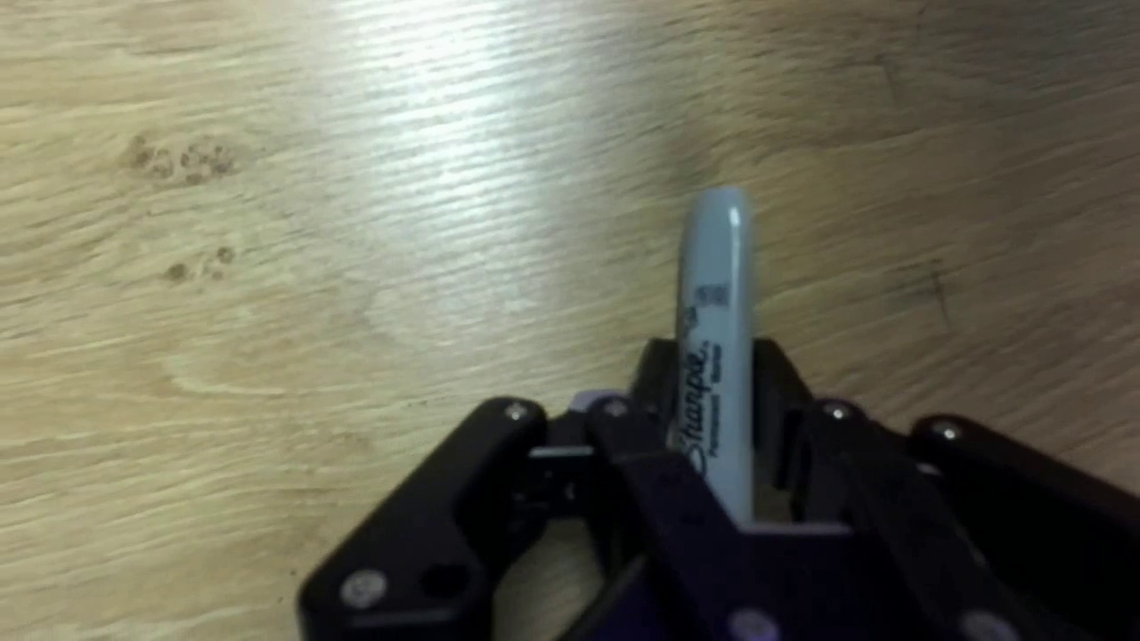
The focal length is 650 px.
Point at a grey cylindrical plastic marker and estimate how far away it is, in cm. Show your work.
Location: (721, 347)
Endpoints: (679, 354), (752, 354)
Size in the image = 752 - 679 = 73 px
Real size: about 1.7 cm
Distance from the camera = focal length * real size / size in the image = 650 * 1.7 / 73 = 15.1 cm
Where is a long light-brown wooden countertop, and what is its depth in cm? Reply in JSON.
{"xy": [267, 401], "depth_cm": 16.0}
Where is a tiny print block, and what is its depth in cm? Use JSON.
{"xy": [712, 295], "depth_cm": 15.6}
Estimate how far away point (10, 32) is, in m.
0.162
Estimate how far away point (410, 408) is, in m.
0.164
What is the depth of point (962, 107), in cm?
18.9
